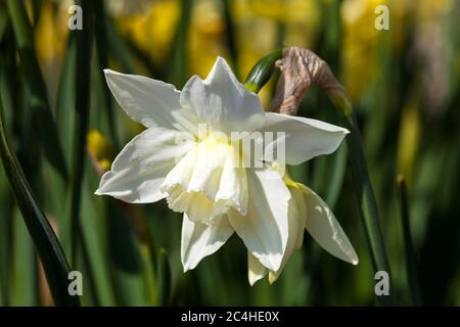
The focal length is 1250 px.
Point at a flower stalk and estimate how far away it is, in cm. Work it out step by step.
Position in the image: (288, 104)
Edge pixels: (284, 49), (393, 302)
Size in the image = √((393 - 284)² + (302 - 49)²) = 275 px
Real size ≈ 9.2 cm
Distance = focal length × real size / size in the image = 1250 × 9.2 / 275 = 41.8 cm
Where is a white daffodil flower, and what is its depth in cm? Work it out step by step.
Position in the image: (213, 161)
Edge pixels: (104, 72), (335, 239)
Size in the image = √((335 - 104)² + (239 - 72)²) = 285 px
Real size ≈ 9.3 cm
Distance = focal length × real size / size in the image = 1250 × 9.3 / 285 = 40.8 cm
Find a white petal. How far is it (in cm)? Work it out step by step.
Position in the image: (264, 217)
Edge pixels: (264, 169), (265, 266)
Size in the image = √((265 - 264)² + (266 - 169)²) = 97 px
Real size ≈ 3.2 cm
Distance = focal length × real size / size in the image = 1250 × 3.2 / 97 = 41.2 cm
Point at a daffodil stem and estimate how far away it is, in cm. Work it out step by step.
Position in the image: (367, 202)
Edge pixels: (347, 100), (389, 305)
Size in the image = √((389 - 347)² + (305 - 100)²) = 209 px
Real size ≈ 7.2 cm
Distance = focal length × real size / size in the image = 1250 × 7.2 / 209 = 43.1 cm
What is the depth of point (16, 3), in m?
0.470
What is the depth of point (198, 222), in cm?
41.3
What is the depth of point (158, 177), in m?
0.418
